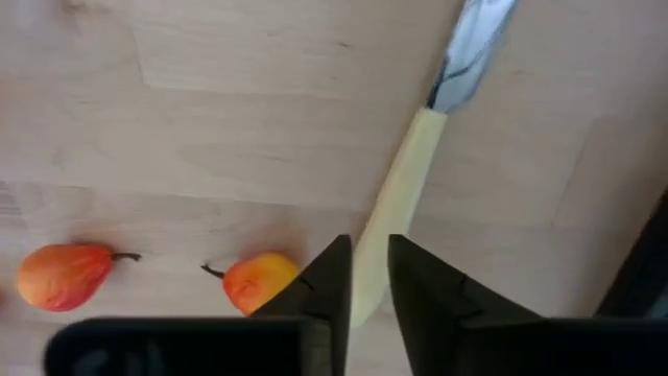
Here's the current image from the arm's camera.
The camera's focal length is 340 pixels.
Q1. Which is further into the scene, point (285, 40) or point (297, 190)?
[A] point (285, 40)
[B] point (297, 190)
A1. B

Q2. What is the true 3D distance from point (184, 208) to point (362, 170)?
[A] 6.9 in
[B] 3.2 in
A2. B

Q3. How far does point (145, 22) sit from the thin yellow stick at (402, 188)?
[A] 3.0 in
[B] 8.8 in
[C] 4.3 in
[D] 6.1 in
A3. C

